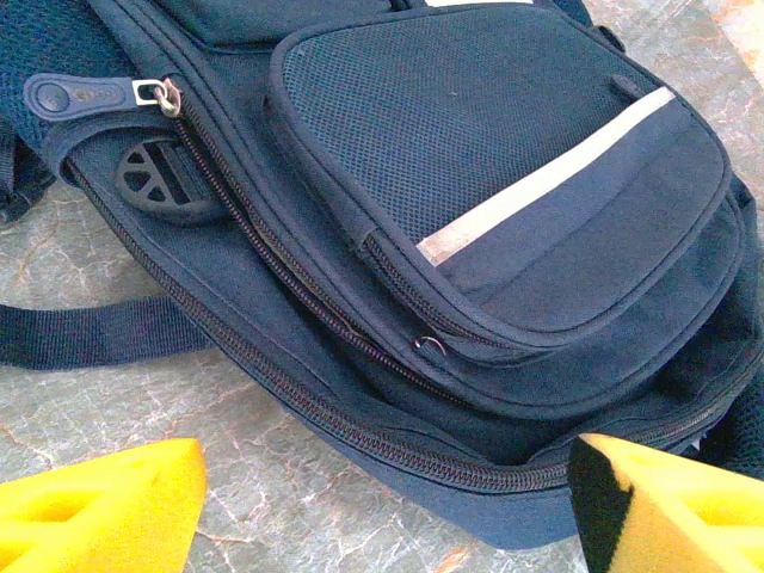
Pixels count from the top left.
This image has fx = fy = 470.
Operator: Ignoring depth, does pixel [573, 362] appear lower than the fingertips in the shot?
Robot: no
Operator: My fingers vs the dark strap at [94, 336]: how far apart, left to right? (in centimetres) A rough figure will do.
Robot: left 11 centimetres
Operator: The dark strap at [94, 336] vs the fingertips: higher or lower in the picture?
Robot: higher
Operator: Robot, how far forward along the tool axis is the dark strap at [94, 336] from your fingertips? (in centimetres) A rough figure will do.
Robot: 9 centimetres
